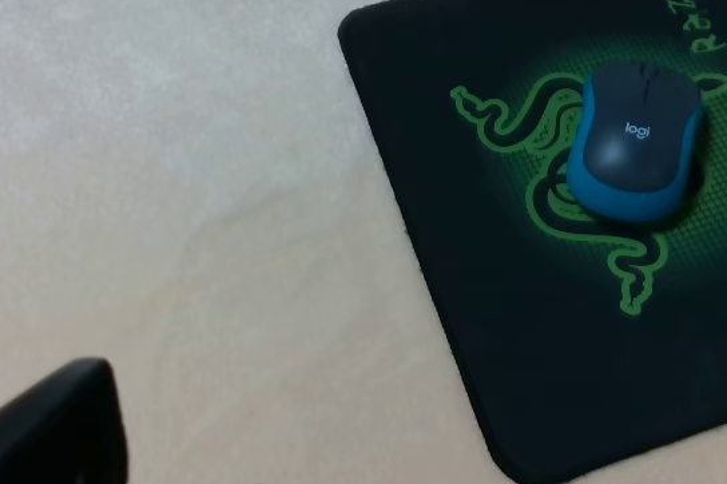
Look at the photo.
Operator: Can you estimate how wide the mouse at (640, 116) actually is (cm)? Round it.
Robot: 5 centimetres
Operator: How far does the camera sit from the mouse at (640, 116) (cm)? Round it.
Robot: 37 centimetres
